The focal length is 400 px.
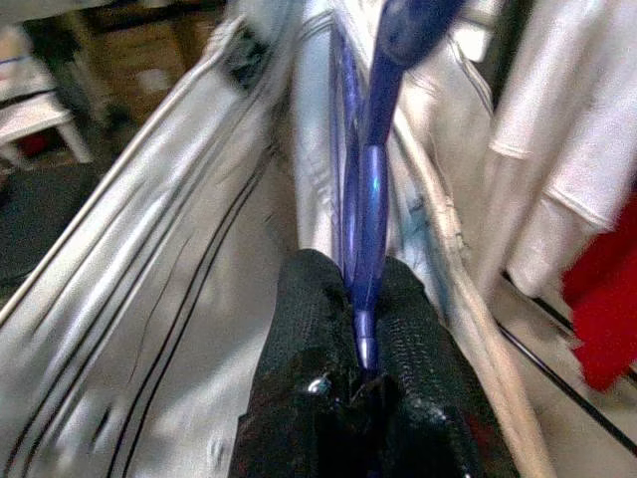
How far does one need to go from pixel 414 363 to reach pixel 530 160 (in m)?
0.61

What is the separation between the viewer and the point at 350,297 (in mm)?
73

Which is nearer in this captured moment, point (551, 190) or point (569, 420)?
point (551, 190)

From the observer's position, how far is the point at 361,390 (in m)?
0.06

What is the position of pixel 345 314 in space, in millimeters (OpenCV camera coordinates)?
(5, 14, 70)

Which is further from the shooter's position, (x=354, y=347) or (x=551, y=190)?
(x=551, y=190)

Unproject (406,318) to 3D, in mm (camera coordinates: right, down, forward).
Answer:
(15, 14, 69)

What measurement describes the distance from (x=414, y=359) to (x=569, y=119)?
1.973ft

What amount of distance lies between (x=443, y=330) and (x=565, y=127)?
1.939 ft

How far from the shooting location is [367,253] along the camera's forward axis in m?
0.07

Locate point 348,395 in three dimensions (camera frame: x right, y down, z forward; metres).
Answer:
(0.005, 0.024, 0.060)

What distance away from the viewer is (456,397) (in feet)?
0.19

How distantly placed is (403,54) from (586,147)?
1.888 feet

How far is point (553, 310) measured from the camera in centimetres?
82.4

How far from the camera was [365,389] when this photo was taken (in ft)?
0.20

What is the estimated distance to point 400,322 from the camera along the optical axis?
0.223 feet

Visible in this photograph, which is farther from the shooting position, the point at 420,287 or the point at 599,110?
the point at 599,110

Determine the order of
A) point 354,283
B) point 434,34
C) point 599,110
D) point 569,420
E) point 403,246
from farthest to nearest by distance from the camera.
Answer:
point 569,420 > point 599,110 > point 403,246 > point 354,283 > point 434,34

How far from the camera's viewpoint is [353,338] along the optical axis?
0.07 m

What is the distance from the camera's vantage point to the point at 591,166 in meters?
0.52

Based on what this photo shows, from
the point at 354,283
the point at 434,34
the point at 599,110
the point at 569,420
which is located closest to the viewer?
the point at 434,34

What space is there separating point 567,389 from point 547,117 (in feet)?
1.88
